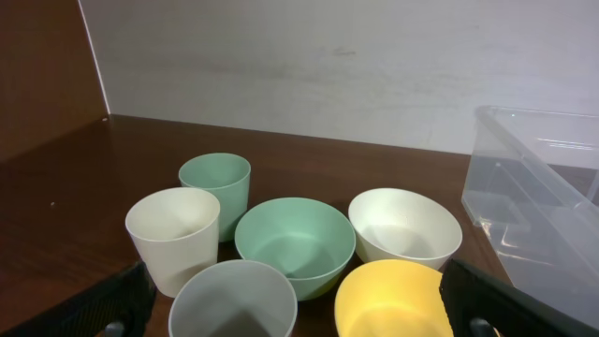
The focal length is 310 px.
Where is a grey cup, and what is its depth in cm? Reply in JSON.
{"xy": [236, 300], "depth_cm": 22.7}
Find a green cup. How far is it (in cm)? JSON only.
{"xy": [215, 172], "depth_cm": 37.0}
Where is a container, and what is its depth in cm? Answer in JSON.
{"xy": [531, 196], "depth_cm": 28.2}
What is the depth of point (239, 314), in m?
0.234
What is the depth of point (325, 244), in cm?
35.1
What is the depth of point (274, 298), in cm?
21.4
